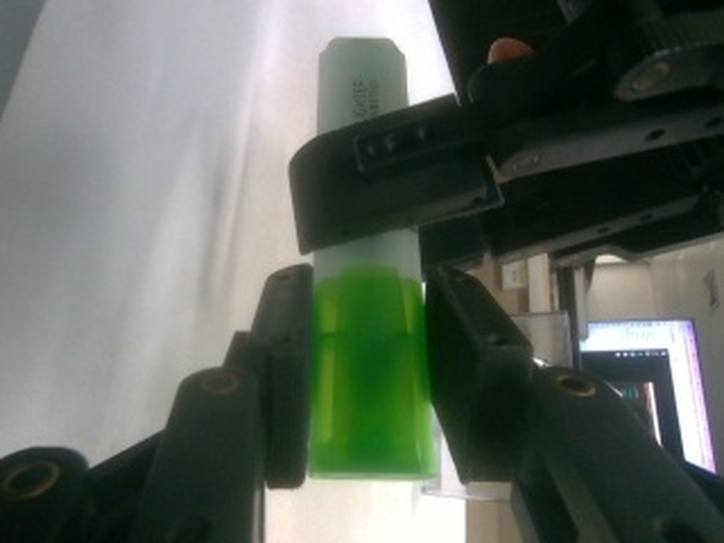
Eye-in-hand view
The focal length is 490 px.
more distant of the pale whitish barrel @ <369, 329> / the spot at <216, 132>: The spot at <216, 132>
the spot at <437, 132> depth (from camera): 3 inches
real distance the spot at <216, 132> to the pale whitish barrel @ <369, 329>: 4 inches
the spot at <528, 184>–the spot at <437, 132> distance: 3 inches
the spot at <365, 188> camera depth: 3 inches
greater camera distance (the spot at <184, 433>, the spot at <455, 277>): The spot at <455, 277>
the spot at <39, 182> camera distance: 4 inches
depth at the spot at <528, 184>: 5 inches
